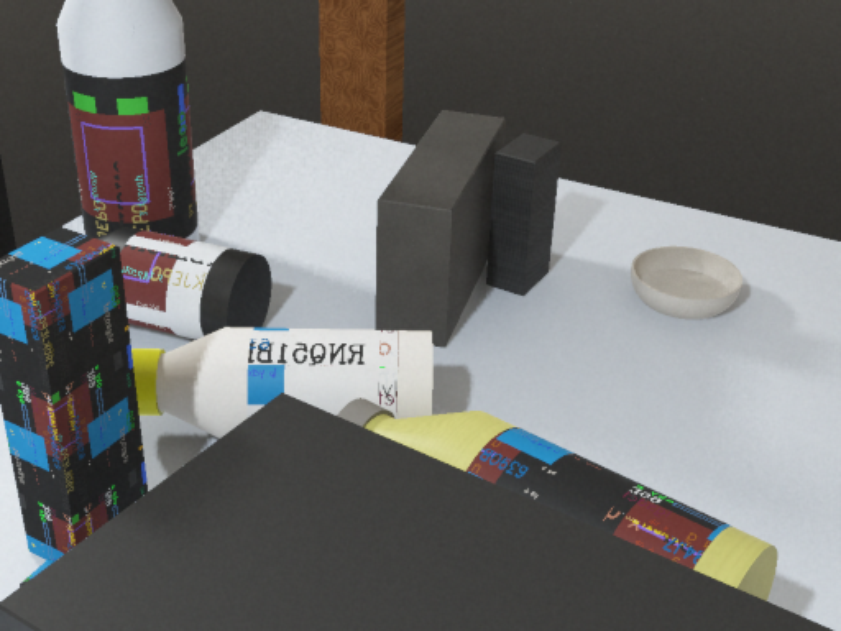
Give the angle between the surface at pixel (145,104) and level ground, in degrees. approximately 90°
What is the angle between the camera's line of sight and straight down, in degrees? approximately 59°
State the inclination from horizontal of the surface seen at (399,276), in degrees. approximately 90°
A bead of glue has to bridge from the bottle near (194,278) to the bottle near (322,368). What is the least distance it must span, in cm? approximately 2.5 centimetres
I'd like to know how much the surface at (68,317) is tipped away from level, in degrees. approximately 90°
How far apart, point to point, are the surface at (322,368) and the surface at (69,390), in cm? approximately 12.0 centimetres
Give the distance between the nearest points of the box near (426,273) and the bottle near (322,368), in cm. approximately 4.6 centimetres
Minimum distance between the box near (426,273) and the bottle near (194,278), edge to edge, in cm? approximately 5.6 centimetres
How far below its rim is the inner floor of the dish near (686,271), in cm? approximately 1.2 centimetres
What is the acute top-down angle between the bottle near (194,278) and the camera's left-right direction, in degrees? approximately 20°
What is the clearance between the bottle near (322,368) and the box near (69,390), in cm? approximately 3.5 centimetres
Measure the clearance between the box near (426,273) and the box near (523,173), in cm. approximately 0.5 centimetres
